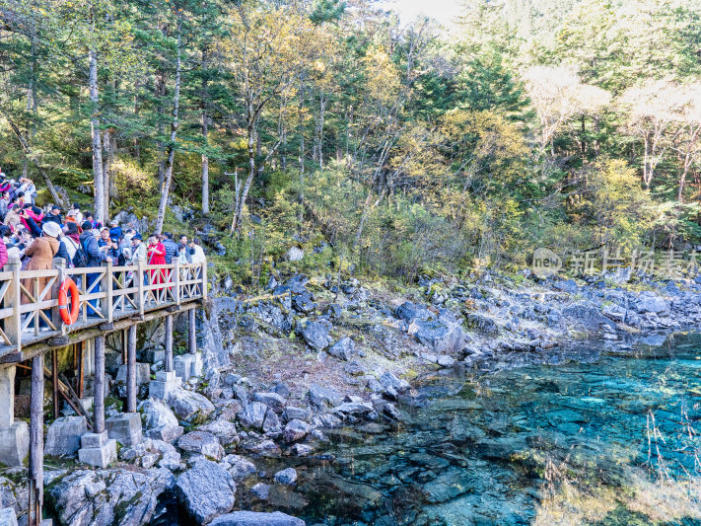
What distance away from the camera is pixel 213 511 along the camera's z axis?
7.66 m

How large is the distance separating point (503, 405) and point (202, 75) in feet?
67.0

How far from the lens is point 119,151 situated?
2491cm

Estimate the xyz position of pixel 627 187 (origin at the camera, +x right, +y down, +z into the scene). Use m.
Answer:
(23.04, -6.23, 35.43)

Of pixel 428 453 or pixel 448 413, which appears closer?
pixel 428 453

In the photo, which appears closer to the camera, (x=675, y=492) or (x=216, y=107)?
(x=675, y=492)

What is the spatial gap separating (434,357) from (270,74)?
14.9m

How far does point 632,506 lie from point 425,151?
23.0 meters

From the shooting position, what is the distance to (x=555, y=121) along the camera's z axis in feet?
127

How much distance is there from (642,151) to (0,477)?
2026 inches

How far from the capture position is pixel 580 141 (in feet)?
134

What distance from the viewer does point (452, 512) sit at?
319 inches

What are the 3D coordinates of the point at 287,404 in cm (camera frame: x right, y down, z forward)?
(-182, 409, 1253)

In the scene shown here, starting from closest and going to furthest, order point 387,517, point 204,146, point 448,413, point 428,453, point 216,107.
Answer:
point 387,517 → point 428,453 → point 448,413 → point 204,146 → point 216,107

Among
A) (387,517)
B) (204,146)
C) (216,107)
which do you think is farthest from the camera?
(216,107)

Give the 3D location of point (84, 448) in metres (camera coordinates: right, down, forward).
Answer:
(-5.15, 3.59, 8.42)

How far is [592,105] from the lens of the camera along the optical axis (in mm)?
36961

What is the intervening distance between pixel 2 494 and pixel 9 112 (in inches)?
732

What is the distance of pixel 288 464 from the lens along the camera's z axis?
9.72m

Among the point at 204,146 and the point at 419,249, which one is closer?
the point at 204,146

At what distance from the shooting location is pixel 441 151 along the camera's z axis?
3230 cm

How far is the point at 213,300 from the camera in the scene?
48.7 ft

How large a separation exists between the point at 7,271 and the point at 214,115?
21273 mm
